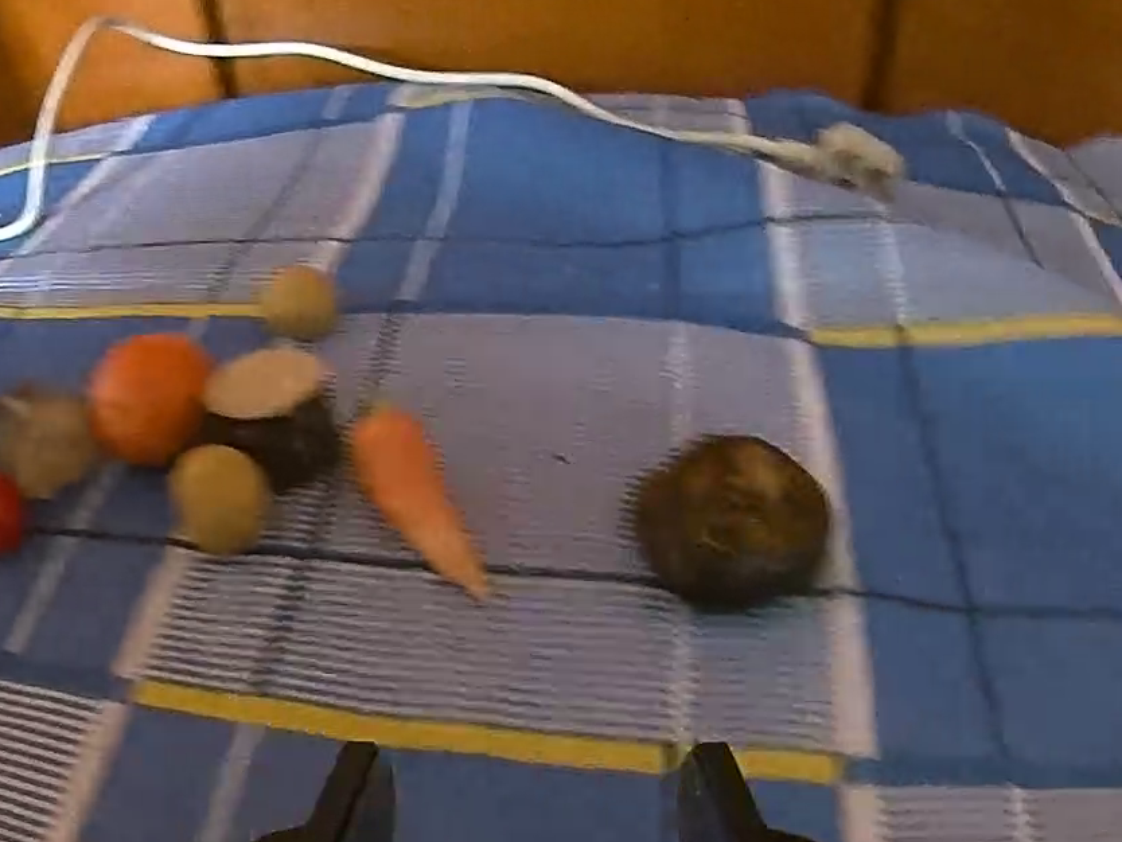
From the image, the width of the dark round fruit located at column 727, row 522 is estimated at 4.6 cm.
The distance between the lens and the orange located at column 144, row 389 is 21.3 cm.
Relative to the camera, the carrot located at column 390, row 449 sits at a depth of 20.8 cm.
